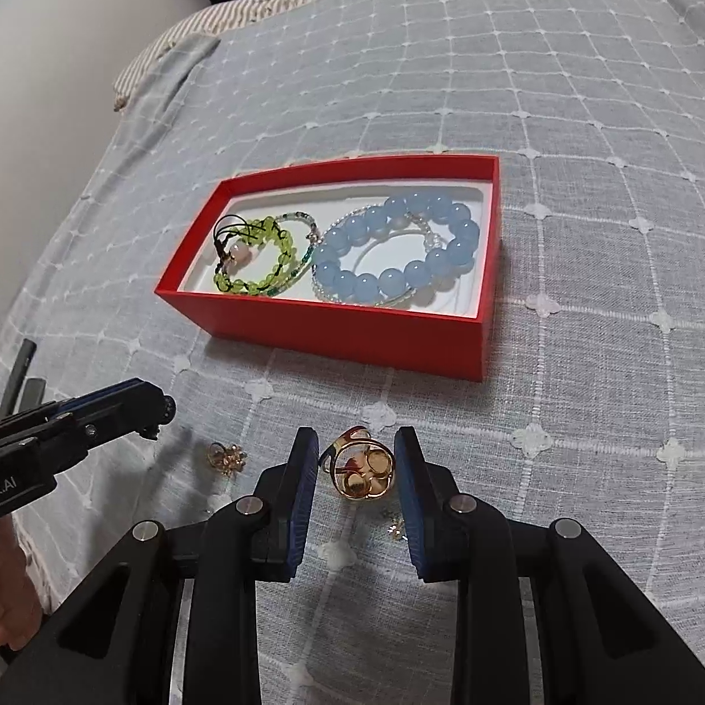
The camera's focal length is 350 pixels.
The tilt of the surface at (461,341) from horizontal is 89 degrees.
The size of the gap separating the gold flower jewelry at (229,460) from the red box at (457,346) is 2.3 inches.
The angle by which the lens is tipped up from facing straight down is 32 degrees.
